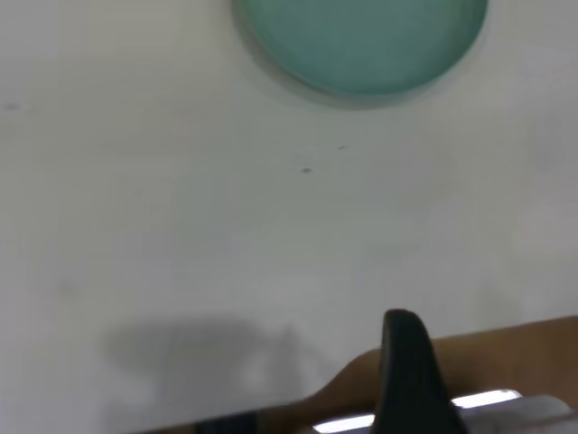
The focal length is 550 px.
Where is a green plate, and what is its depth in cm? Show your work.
Location: (354, 47)
Endpoints: (263, 47), (469, 47)
Apparent span = 469 - 263 = 206 px
Real span: about 15.8 cm
Distance from the camera = focal length * real span / apparent span = 550 * 15.8 / 206 = 42.2 cm
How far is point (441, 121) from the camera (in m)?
0.431
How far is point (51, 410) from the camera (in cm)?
35.9
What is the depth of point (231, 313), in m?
0.384
